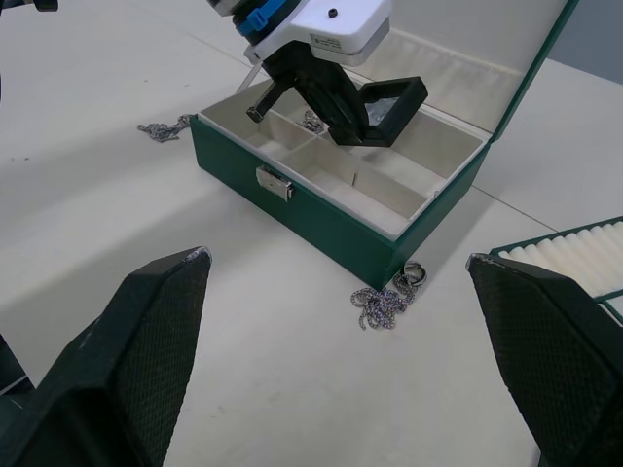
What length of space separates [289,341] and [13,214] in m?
0.269

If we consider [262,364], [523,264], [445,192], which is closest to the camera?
[523,264]

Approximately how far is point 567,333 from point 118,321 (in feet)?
0.254

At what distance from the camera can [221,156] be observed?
345mm

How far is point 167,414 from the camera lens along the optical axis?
72 mm

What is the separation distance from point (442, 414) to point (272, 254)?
17.1 cm

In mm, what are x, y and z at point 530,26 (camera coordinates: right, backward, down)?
(179, -307, -169)

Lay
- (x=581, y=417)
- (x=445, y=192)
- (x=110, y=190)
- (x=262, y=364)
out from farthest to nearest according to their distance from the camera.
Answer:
(x=110, y=190) > (x=445, y=192) > (x=262, y=364) > (x=581, y=417)

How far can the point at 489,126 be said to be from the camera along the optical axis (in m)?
0.350

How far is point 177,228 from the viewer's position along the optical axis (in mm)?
330

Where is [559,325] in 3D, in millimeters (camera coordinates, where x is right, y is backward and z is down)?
(45, -68, 17)

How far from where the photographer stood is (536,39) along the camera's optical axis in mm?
307

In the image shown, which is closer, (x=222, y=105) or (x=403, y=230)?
(x=403, y=230)

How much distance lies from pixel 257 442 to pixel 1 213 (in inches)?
11.67

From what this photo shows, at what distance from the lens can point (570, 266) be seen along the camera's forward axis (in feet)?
0.994

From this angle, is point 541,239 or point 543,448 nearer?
point 543,448

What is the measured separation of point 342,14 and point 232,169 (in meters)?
0.175

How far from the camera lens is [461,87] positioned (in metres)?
0.355

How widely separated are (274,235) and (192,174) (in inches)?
4.51

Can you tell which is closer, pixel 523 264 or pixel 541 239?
pixel 523 264

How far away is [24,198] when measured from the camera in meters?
0.341

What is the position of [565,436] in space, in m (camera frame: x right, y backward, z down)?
(0.045, -0.067, 0.036)

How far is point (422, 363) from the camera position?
26.4cm
